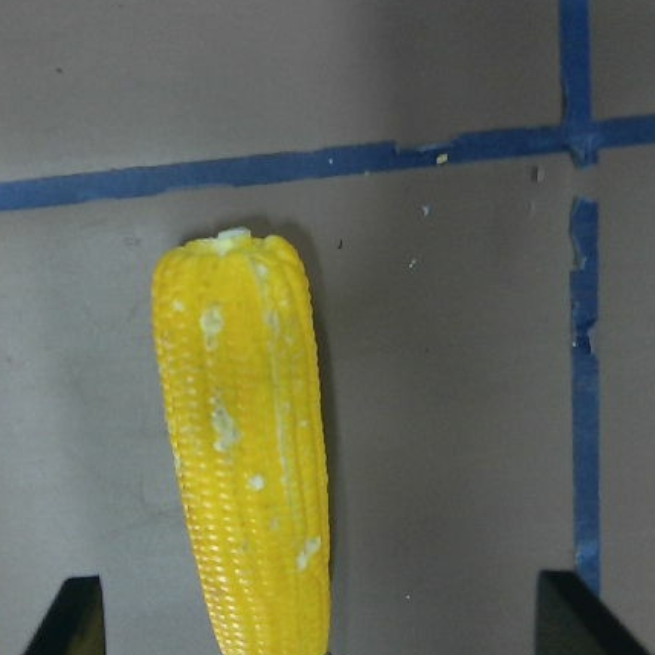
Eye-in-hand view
In the wrist camera image, what side-to-side and up-down translation aligns the tool tip with the corn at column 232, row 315 (centimeters)? Reply in plain English. Answer: Roughly 2.1 centimetres left and 5.8 centimetres up.
What depth does the camera see the corn at (centimeters)? Reply in plain English. Answer: Roughly 20.7 centimetres.
